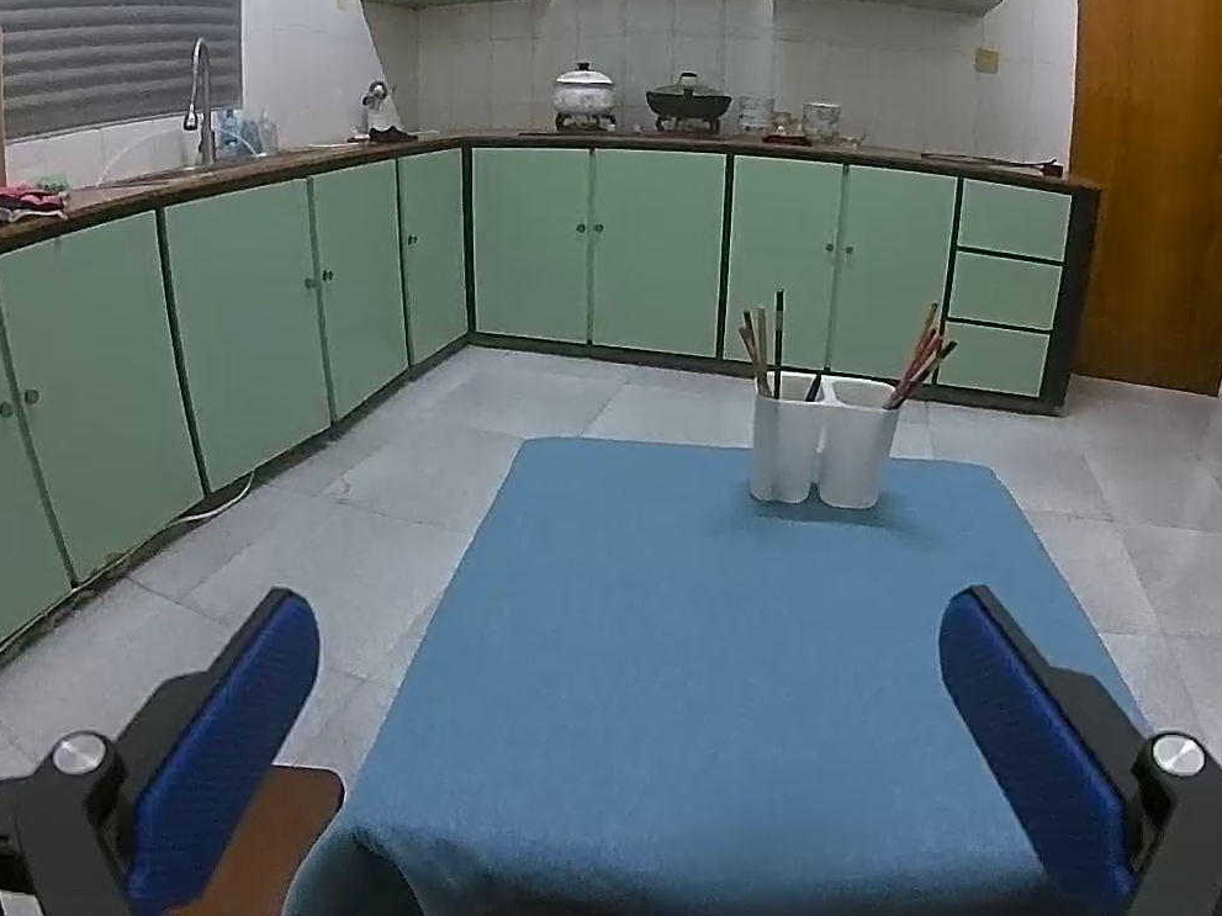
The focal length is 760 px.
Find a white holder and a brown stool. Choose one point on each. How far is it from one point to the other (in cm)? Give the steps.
White holder: at (861, 429), depth ~ 74.4 cm
Brown stool: at (271, 835), depth ~ 65.1 cm
Offset in the image plane ~ 76.6 cm
Depth offset = 74.4 - 65.1 = 9.3 cm
Distance = sqrt(offset in the image plane**2 + depth offset**2) = sqrt(76.6**2 + 9.3**2) = 77.2 cm
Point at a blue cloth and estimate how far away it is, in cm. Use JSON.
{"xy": [676, 713], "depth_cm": 50.7}
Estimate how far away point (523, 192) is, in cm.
256.9
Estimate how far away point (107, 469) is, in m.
1.28
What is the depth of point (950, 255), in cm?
221.6
